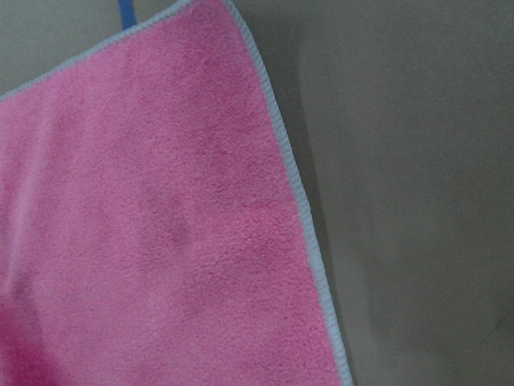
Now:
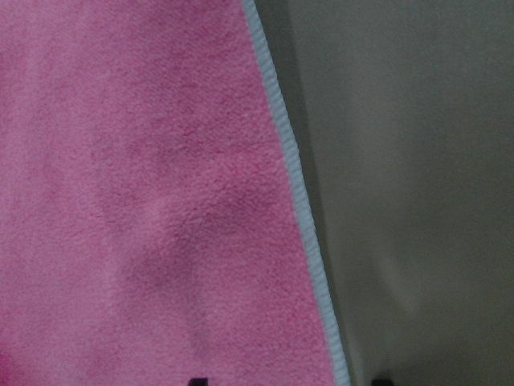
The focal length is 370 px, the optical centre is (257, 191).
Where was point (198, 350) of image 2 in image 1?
[229, 367]
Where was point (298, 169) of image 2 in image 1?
[310, 223]
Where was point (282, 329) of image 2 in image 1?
[298, 352]
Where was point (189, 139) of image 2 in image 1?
[221, 195]
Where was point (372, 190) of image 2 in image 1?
[370, 241]
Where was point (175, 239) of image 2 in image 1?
[210, 276]
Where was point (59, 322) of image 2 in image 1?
[109, 342]
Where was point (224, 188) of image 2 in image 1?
[250, 237]
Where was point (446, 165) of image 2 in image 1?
[429, 224]
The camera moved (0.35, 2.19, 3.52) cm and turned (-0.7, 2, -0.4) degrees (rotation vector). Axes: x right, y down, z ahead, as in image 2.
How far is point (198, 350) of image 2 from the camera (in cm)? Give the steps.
In image 1: (229, 367)
Lens distortion: small
Without the rotation = (229, 367) rotated by (0.7, -2, 0.4) degrees = (215, 362)
Shift in x = 215 - 198 = 17 px
Pixels from centre = 215 - 257 = -42 px
Depth = (focal length * move right - pixels from centre * move ahead) / shift = (370 * 0.35 - (-42) * 3.52) / 17 = (129.5 - (-147.84)) / 17 = 277.34 / 17 = 16.3 cm
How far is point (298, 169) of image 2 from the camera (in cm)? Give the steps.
In image 1: (310, 223)
Lens distortion: small
Without the rotation = (310, 223) rotated by (0.7, -2, 0.4) degrees = (297, 219)
Shift in y = 219 - 169 = 50 px
Pixels from centre = 219 - 191 = 28 px
Depth = (focal length * move down - pixels from centre * move ahead) / shift = (370 * 2.19 - 28 * 3.52) / 50 = (810.3 - 98.56) / 50 = 711.74 / 50 = 14.2 cm
